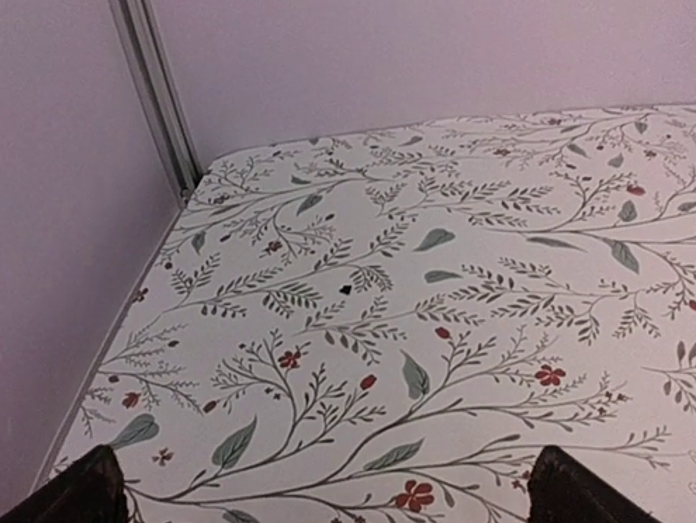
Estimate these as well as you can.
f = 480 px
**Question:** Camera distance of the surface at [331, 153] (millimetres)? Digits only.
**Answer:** 468

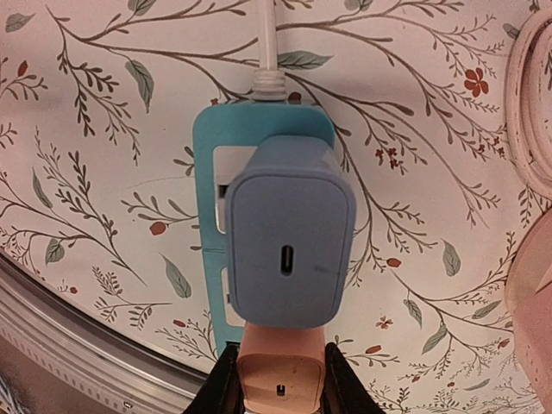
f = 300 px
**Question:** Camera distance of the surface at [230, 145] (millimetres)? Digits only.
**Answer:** 98

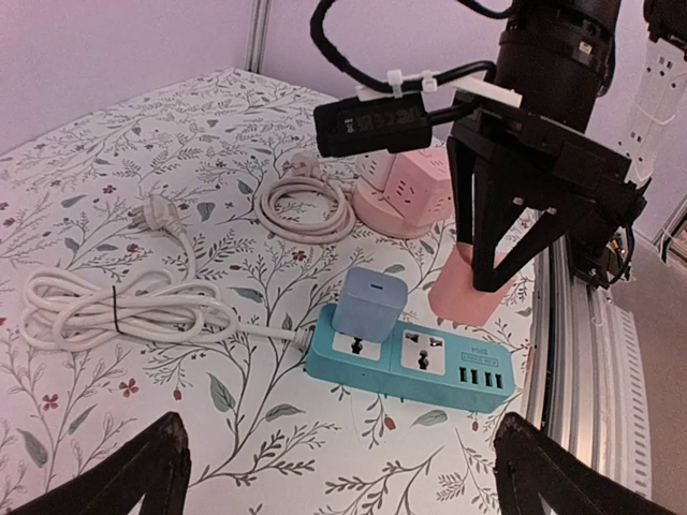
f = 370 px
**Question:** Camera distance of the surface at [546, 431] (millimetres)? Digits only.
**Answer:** 253

